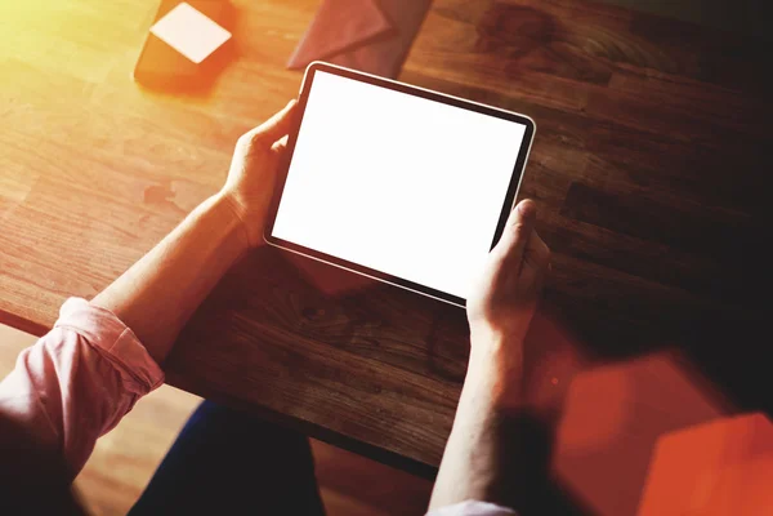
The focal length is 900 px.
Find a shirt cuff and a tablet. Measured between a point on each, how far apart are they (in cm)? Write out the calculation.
Shirt cuff: pixel (111, 341), depth ≈ 93.6 cm
Tablet: pixel (398, 181), depth ≈ 97.1 cm
Difference across the image ≈ 34.5 cm
Depth difference = 97.1 - 93.6 = 3.5 cm
Straight-line distance = √(difference across the image² + depth difference²) = √(34.5² + 3.5²) = 34.7 cm
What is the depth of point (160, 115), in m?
1.11
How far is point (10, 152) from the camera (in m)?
1.10
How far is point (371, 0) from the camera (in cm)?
112.0
